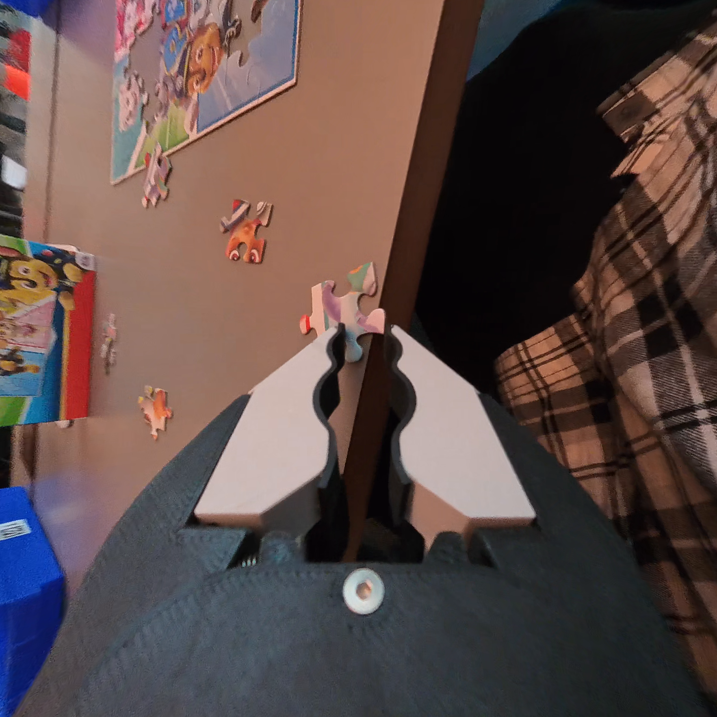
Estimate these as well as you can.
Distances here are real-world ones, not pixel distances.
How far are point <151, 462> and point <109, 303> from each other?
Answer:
0.172m
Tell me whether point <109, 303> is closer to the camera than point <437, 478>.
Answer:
no
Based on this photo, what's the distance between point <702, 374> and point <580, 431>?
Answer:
0.101m
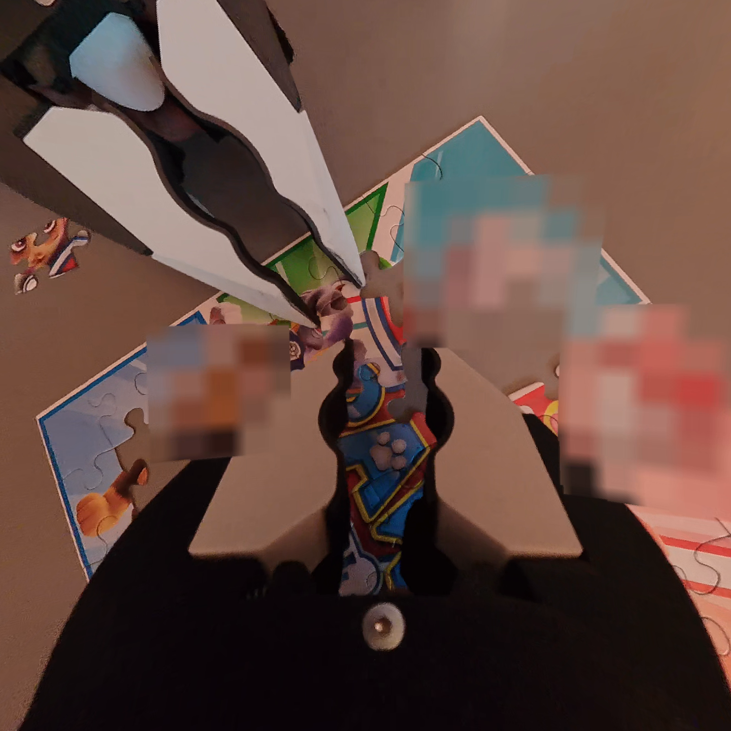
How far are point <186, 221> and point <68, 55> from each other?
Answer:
0.053m
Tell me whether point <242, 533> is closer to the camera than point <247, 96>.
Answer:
yes
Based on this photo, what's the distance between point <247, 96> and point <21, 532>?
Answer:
0.217m
